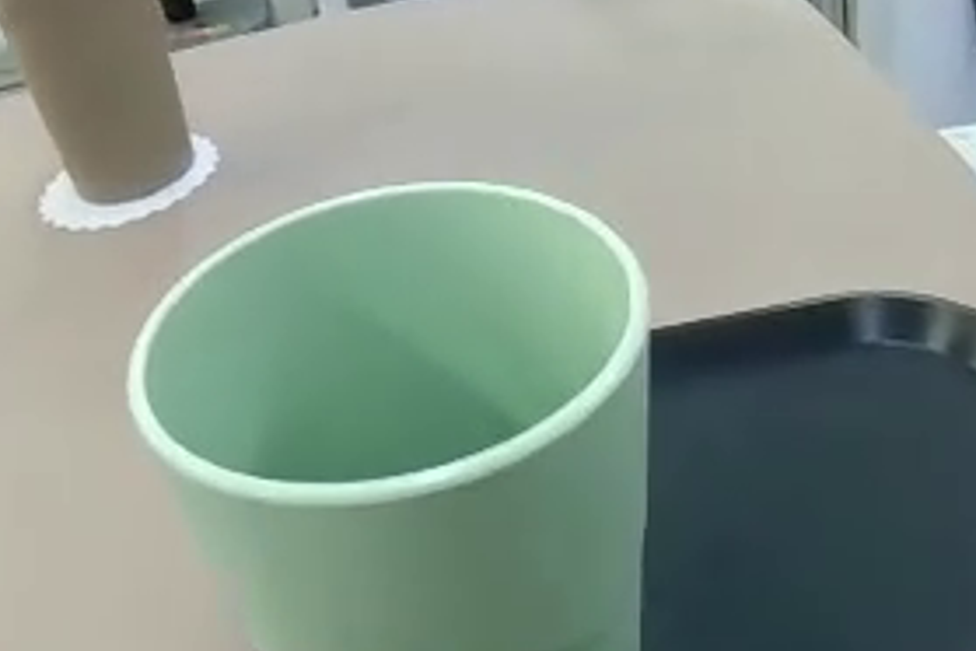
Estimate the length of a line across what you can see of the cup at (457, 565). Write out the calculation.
Actual span ≈ 7.3 cm
Endpoints: (215, 565), (641, 565)
Span in pixels = 641 - 215 = 426 px
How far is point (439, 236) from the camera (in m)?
0.24
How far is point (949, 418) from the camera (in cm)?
38.2
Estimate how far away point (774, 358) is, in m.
0.42
